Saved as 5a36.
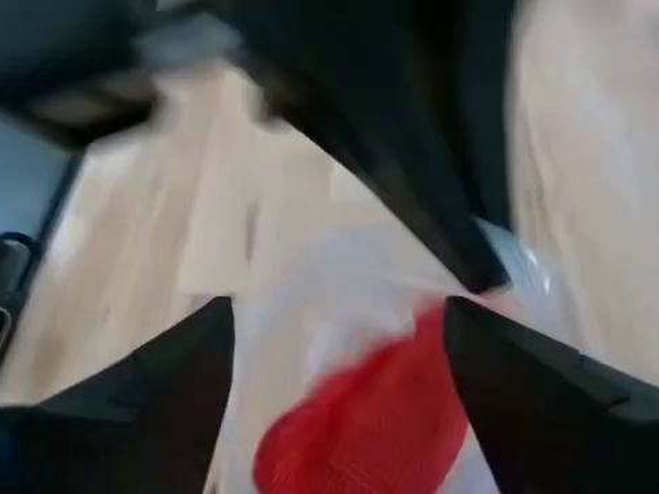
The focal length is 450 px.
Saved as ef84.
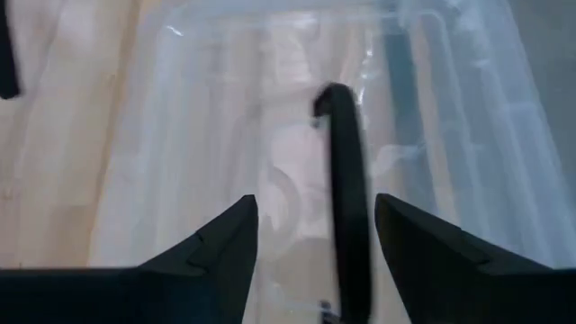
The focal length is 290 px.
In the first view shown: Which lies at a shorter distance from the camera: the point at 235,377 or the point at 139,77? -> point at 139,77
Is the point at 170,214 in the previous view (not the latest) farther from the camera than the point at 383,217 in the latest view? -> yes
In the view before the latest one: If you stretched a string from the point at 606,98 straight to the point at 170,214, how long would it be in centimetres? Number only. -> 29.3
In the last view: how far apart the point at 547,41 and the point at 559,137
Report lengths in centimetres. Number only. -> 11.9
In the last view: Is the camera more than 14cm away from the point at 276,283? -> yes
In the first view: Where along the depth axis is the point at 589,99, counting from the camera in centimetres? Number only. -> 29.8
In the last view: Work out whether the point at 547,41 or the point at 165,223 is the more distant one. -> point at 547,41
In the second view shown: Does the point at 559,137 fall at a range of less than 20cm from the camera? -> no
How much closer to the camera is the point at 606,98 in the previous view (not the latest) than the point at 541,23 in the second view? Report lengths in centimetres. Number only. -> 4.5
